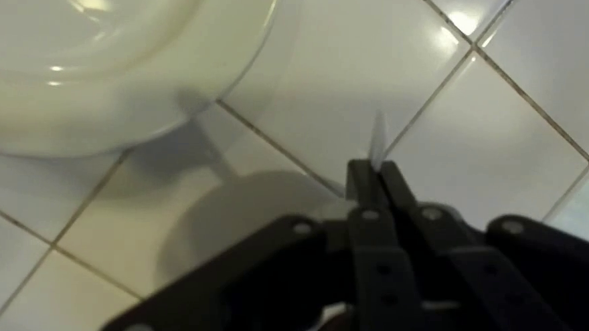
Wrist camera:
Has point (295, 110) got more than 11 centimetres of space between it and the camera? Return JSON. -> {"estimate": true}
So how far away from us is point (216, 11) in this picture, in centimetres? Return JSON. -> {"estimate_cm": 22.5}
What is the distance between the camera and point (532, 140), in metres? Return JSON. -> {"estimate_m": 0.299}
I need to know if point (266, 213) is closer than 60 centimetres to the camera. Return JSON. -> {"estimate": true}
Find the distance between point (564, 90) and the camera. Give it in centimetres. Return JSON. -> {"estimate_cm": 29.4}
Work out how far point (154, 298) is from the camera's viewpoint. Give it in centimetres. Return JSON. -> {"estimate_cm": 9.7}
